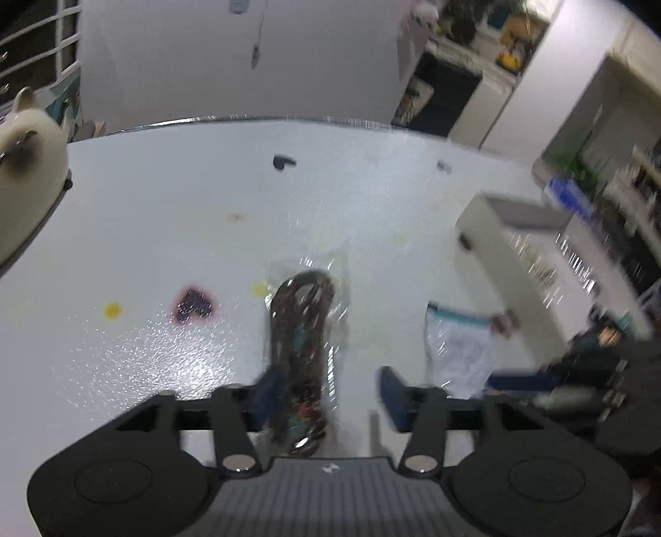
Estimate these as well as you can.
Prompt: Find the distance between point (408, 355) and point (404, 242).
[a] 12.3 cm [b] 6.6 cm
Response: a

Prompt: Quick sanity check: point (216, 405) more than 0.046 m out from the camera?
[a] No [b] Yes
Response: b

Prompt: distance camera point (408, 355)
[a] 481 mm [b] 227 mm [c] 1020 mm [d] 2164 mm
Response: b

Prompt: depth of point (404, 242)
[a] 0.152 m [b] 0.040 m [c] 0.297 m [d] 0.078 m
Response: c

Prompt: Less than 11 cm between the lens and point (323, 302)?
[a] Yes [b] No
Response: b

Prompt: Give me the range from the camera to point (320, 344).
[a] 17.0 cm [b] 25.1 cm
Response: a

